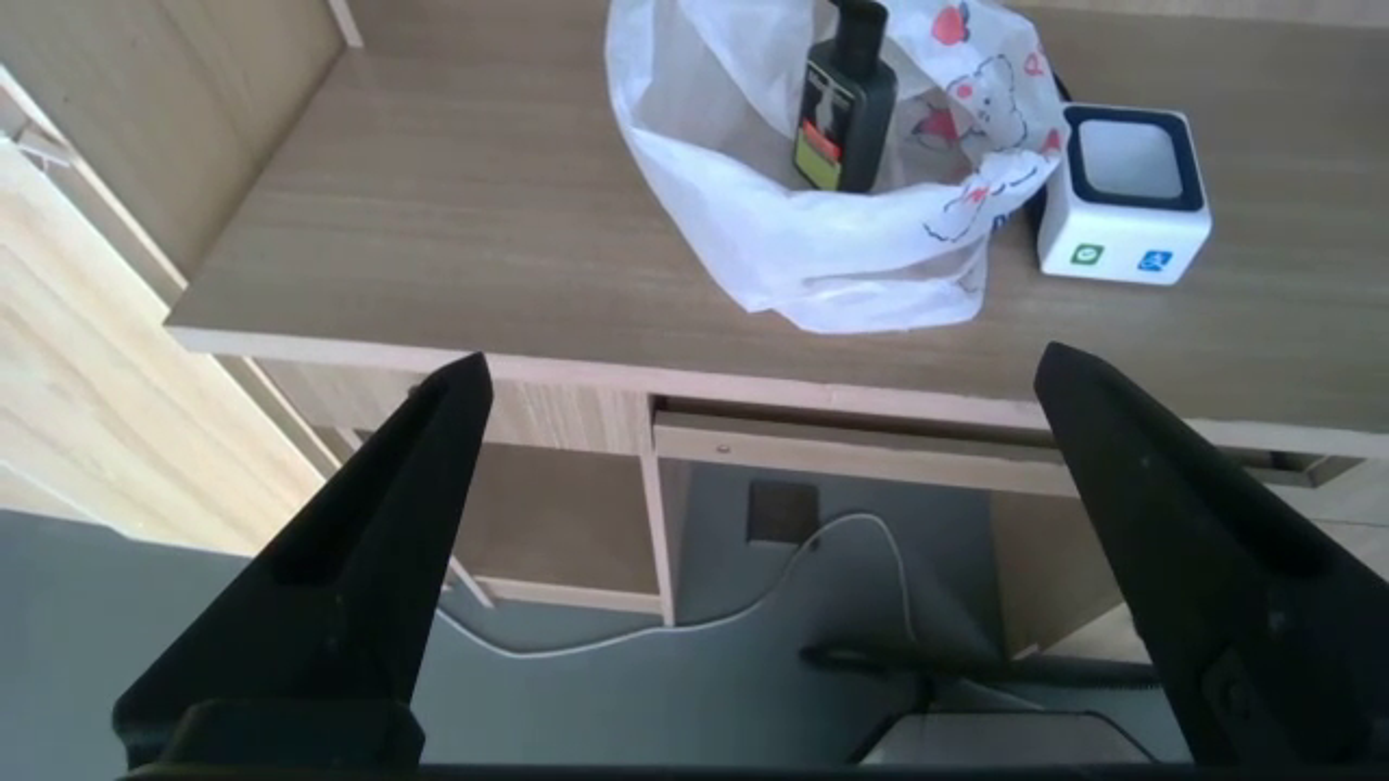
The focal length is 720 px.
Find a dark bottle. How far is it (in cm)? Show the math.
Location: (851, 79)
Edge pixels: (803, 87), (893, 102)
Size in pixels = √((893 - 803)² + (102 - 87)²) = 91 px
Actual size ≈ 6.2 cm
Depth = focal length × actual size / size in pixels = 720 × 6.2 / 91 = 49.1 cm
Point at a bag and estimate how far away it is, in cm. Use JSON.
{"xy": [860, 263], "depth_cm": 40.4}
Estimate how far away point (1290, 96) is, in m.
0.610
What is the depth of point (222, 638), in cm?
7.4
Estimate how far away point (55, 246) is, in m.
0.470
